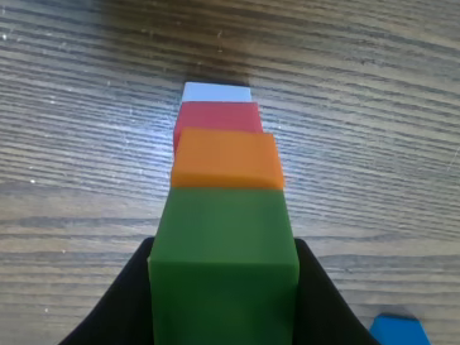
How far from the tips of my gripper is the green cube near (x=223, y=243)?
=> 0.018 m.
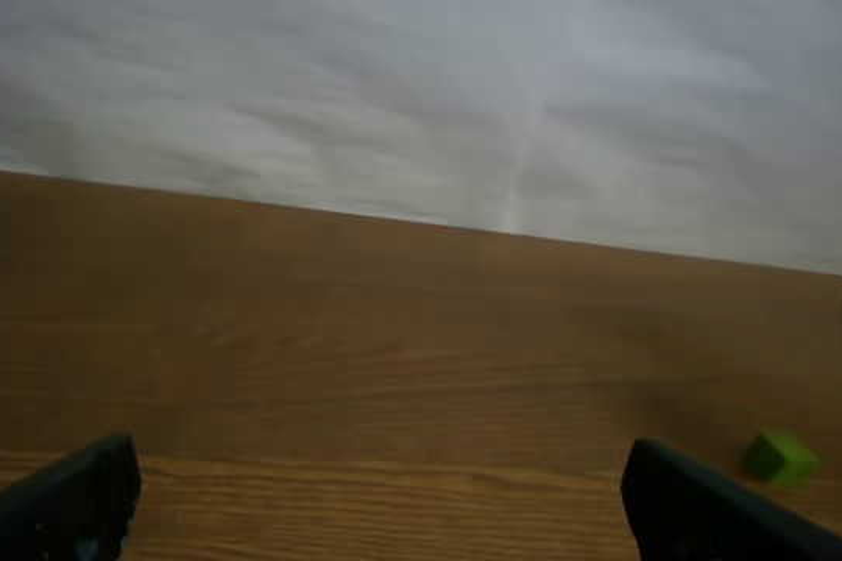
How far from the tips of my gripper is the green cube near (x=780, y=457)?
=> 0.391 m.
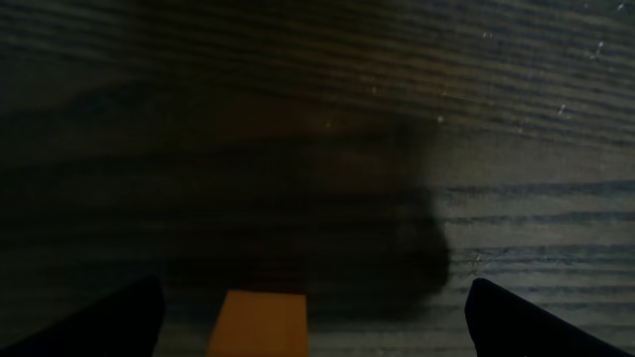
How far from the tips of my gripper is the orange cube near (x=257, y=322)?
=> 0.017 m.
